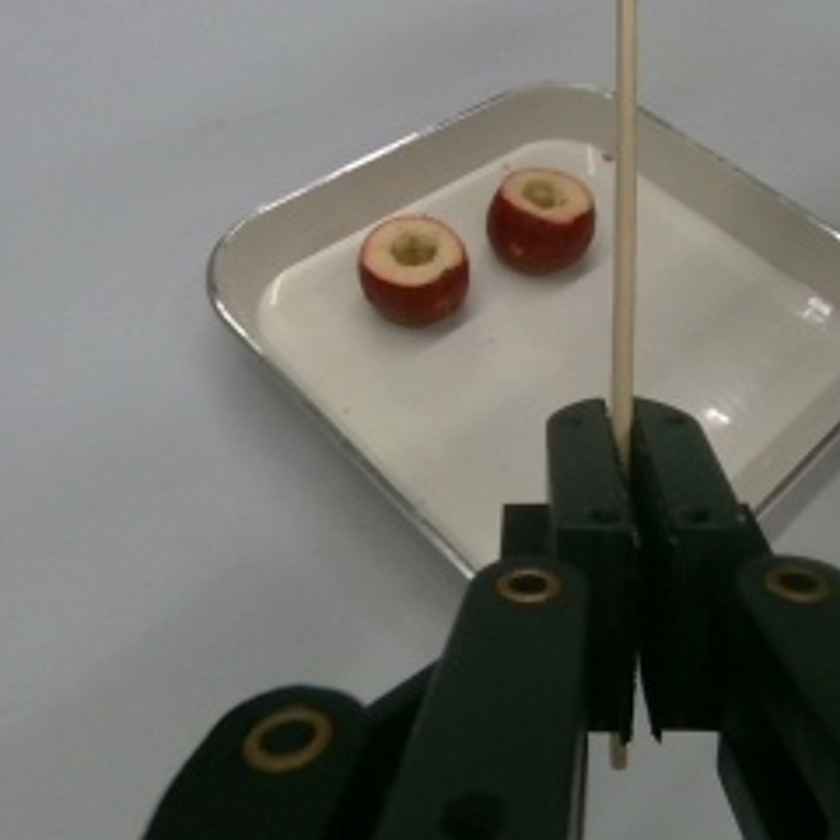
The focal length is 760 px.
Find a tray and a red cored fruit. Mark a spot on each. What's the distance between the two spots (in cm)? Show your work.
Tray: pixel (775, 341), depth: about 21.8 cm
Red cored fruit: pixel (414, 257), depth: about 21.1 cm
Offset across the image: about 10.5 cm
Depth offset = 21.8 - 21.1 = 0.7 cm
Straight-line distance = sqrt(offset across the image^2 + depth offset^2) = sqrt(10.5^2 + 0.7^2) = 10.5 cm
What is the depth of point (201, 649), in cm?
15.7
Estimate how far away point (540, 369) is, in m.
0.204
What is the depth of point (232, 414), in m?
0.191
